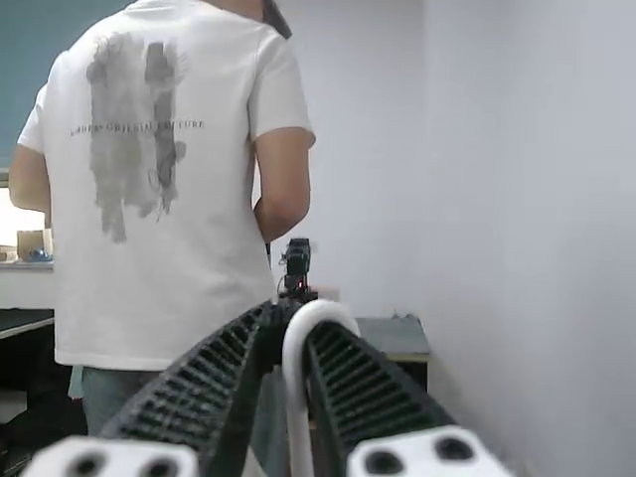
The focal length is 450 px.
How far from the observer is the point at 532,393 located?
1165mm

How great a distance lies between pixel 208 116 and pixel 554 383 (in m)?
0.976

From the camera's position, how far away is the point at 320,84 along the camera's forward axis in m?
1.850

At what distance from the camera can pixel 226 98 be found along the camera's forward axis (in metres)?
0.668

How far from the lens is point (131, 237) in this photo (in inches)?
26.27

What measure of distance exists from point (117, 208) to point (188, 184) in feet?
0.363

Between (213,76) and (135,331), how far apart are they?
39.5 centimetres

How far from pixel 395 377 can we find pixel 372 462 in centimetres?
2.5

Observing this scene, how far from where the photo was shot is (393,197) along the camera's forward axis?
5.887ft

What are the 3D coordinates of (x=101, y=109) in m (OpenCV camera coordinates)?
(-0.309, -0.181, 0.662)

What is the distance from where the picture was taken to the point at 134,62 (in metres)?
0.655

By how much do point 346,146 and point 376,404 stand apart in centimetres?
178.2

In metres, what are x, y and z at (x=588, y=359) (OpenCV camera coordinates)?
(0.570, 0.260, 0.931)

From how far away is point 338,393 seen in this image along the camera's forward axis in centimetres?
9.7

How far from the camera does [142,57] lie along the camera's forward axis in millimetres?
655

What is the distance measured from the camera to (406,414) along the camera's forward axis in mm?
89

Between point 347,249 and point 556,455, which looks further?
point 347,249

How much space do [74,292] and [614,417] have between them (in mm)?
975

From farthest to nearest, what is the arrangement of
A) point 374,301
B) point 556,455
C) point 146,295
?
point 374,301
point 556,455
point 146,295

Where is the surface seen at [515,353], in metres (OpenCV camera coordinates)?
(0.567, 0.335, 1.264)

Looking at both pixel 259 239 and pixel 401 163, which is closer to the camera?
pixel 259 239

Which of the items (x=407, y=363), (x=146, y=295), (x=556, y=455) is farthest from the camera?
(x=407, y=363)

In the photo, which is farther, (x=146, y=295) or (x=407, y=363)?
(x=407, y=363)
